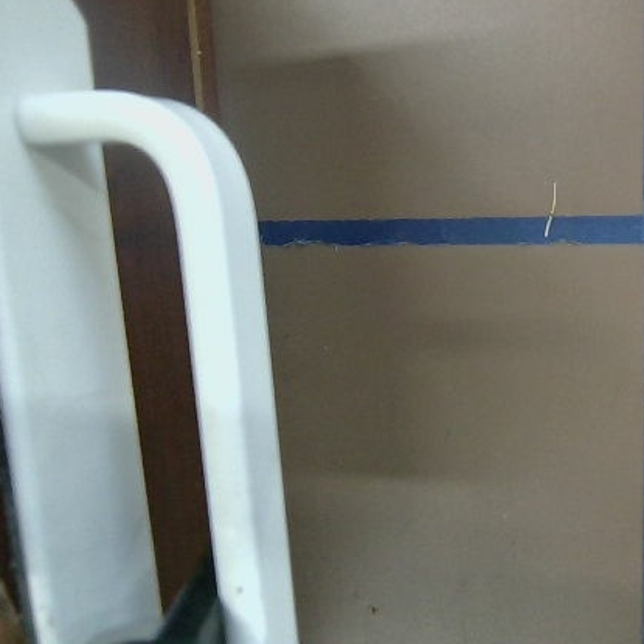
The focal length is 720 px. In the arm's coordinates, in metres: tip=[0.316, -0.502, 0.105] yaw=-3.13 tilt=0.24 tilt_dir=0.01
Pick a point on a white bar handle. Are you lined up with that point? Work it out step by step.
White bar handle: pixel (219, 367)
Spot straight below the gripper: (525, 403)
Gap right in the picture ≈ -0.036 m
Gap up in the picture ≈ 0.047 m
Picture right, in the arm's axes = (cos(yaw), sin(yaw)) = (cos(-3.13), sin(-3.13)) = (-1.000, -0.012)
Picture up, in the arm's axes = (-sin(yaw), cos(yaw)) = (0.012, -1.000)
Move = gap right · picture right + gap up · picture up = -0.036 · (-1.000, -0.012) + 0.047 · (0.012, -1.000) = (0.037, -0.047) m
New position = tip + move = (0.316, -0.502) + (0.037, -0.047) = (0.353, -0.549) m
Length of the move = √(0.037² + (-0.047)²) = 0.060 m
Lined up (within 0.02 m)? 0.060 ≥ 0.02, so no
